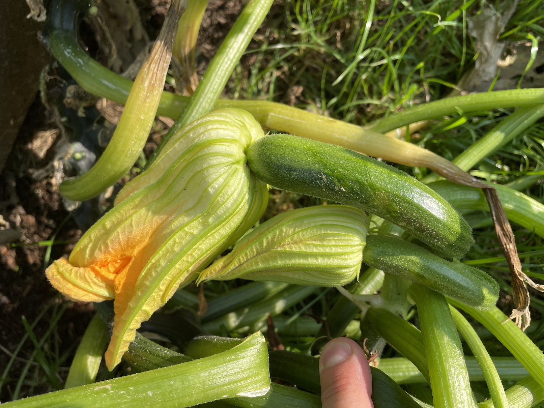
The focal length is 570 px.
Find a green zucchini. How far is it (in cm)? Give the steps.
Pixel: (360, 188)
Endpoints: (252, 144), (471, 234)
Span in the image = sqrt((471 - 252)^2 + (234 - 144)^2) = 237 px
Real span: about 10.0 cm
Depth = focal length * real span / span in the image = 570 * 10.0 / 237 = 24.1 cm
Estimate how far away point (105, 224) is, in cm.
24.8
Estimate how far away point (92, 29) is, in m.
0.313
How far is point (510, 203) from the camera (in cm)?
29.2
